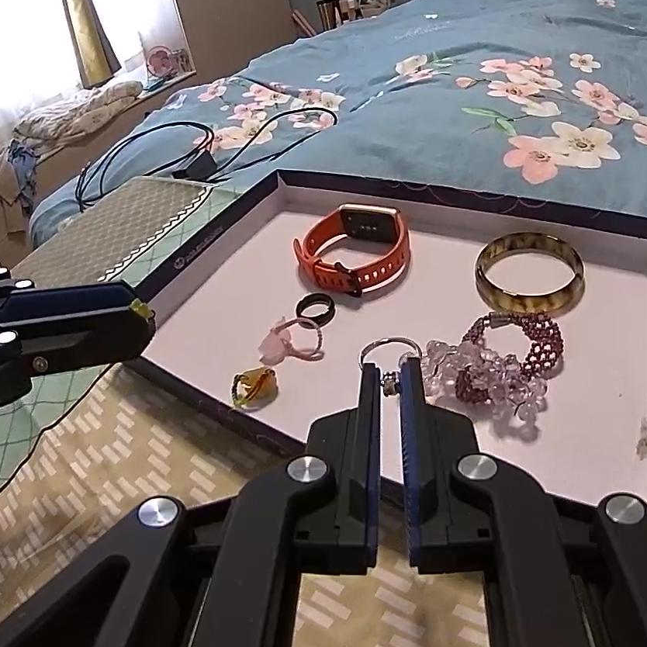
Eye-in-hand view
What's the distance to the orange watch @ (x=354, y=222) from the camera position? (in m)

Approx. 0.312m

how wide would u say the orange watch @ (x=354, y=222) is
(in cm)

Approx. 6.8cm

